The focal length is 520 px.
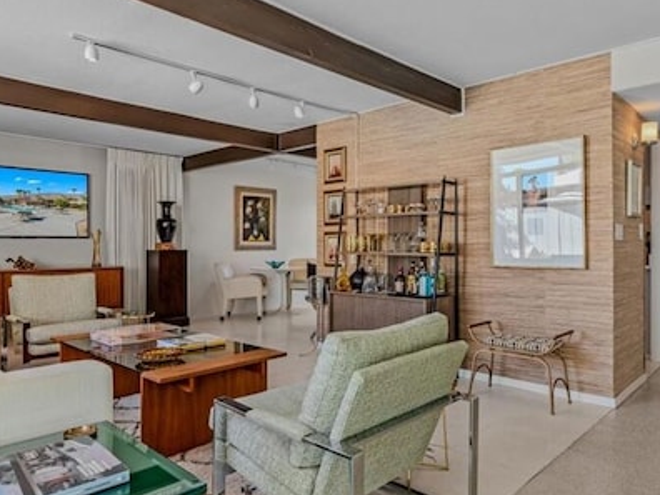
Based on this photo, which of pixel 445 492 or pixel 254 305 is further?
pixel 254 305

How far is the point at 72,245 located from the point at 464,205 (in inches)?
201

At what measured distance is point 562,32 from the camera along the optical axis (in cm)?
336

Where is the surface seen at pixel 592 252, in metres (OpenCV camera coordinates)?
(1.96, 0.04, 3.80)

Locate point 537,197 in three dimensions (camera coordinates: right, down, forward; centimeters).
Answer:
(166, -40, 409)

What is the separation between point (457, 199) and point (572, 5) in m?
1.94

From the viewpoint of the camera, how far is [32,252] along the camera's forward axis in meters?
6.65

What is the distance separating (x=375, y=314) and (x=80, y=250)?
172 inches

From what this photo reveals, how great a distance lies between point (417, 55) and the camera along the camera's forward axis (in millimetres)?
3833

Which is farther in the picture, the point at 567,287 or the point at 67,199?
the point at 67,199

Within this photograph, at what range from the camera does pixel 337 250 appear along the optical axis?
5.37m

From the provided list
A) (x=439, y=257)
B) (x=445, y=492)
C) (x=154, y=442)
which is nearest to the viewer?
(x=445, y=492)

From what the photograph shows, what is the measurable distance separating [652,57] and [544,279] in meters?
1.75

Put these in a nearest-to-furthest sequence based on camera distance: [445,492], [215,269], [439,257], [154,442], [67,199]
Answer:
[445,492] → [154,442] → [439,257] → [67,199] → [215,269]

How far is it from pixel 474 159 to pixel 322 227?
201 centimetres

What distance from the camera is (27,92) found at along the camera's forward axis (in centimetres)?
461

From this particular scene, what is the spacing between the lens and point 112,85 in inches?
184

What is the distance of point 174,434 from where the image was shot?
3.02 metres

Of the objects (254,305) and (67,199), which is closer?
(67,199)

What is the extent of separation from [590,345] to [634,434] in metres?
0.78

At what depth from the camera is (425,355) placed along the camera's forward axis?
198 cm

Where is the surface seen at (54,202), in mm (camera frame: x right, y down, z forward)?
(-3469, -572, 6791)

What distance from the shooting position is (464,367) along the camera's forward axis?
461 centimetres
